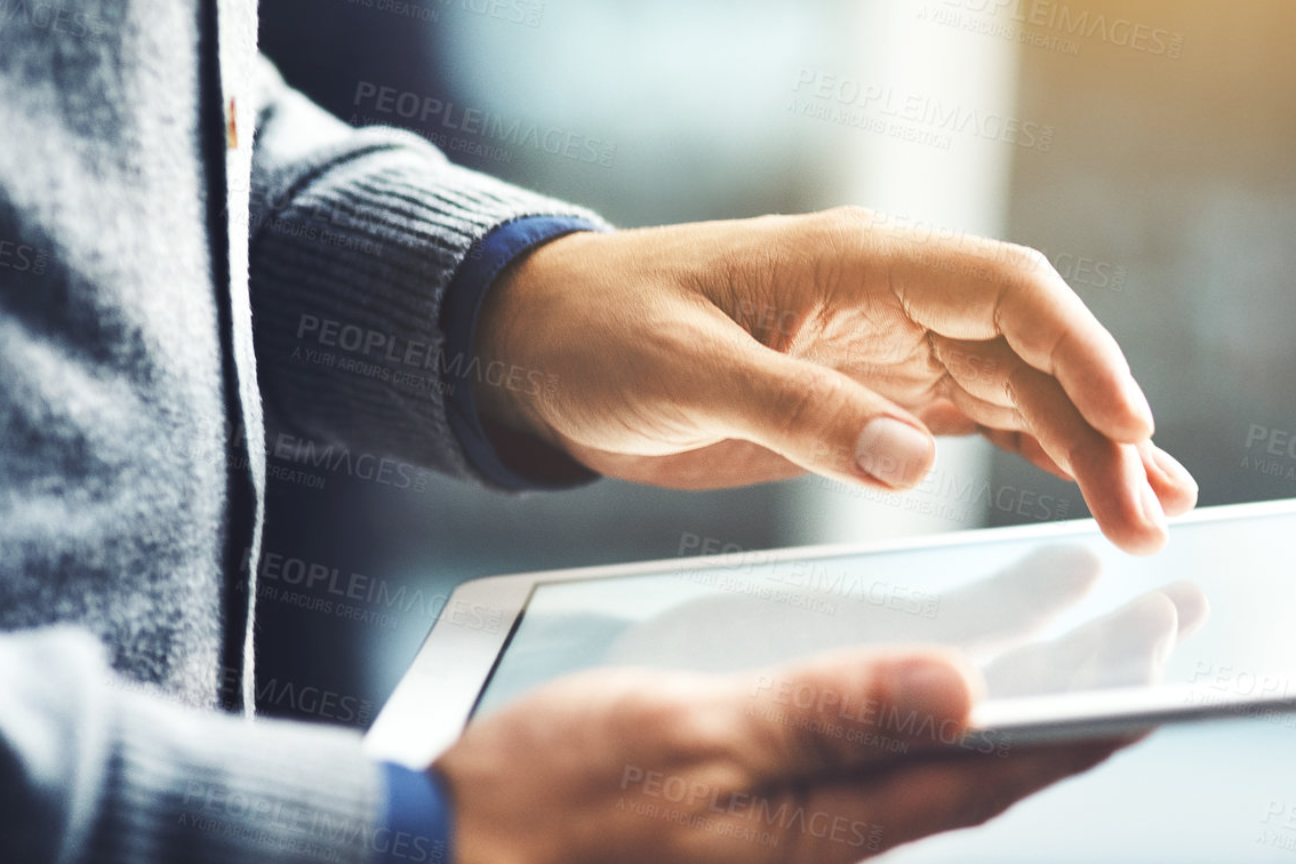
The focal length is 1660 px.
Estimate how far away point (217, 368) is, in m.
0.365
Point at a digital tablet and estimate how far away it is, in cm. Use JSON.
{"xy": [1000, 613], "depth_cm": 42.8}
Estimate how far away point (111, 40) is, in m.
0.339
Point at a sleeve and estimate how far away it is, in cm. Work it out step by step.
Position in the image: (368, 279)
Edge pixels: (266, 61), (413, 461)
Apparent span = sqrt((413 - 266)^2 + (461 - 61)^2) = 426 px
Actual span ≈ 11.8 cm
Distance = focal length * actual span / apparent span = 1660 * 11.8 / 426 = 46.0 cm
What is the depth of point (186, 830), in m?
0.282
